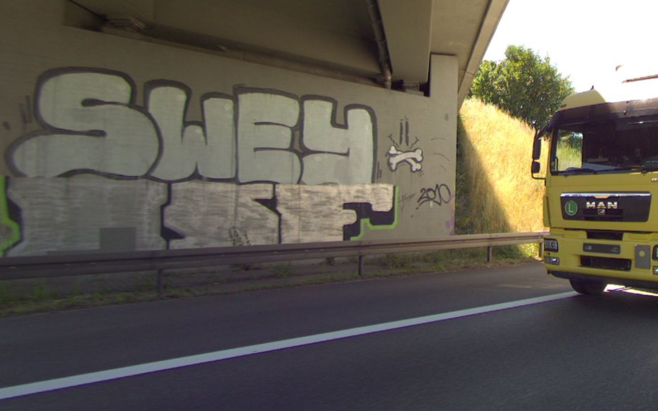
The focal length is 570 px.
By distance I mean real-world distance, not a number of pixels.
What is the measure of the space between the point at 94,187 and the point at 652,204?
1020 cm

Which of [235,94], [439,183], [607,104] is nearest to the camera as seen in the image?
[607,104]

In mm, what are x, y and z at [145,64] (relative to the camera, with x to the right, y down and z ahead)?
(-3790, -2850, 12489)

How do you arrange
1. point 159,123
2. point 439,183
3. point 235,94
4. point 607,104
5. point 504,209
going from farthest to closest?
point 504,209 → point 439,183 → point 235,94 → point 159,123 → point 607,104

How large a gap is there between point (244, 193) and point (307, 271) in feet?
7.57

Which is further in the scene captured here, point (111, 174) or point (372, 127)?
point (372, 127)

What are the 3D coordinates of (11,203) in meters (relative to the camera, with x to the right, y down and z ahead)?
(-5.78, -0.03, 11.36)

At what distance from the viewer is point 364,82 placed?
1551cm

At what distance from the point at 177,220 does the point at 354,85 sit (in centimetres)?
576

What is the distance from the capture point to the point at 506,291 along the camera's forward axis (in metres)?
9.08

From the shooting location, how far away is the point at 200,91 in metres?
13.1

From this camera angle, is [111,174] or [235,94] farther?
[235,94]

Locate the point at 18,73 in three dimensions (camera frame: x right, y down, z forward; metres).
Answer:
(-5.64, -2.33, 11.31)

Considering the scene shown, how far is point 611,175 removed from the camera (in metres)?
7.62

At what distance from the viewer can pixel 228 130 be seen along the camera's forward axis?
1345 centimetres

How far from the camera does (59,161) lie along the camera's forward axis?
1171 cm

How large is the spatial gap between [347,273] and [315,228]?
120 inches

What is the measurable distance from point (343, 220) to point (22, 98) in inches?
297

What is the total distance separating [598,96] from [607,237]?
2106 mm

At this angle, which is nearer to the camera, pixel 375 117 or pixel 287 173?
pixel 287 173

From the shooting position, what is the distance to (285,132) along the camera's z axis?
14262mm

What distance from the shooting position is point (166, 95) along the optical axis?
12.8 m

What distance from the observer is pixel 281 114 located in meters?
14.2
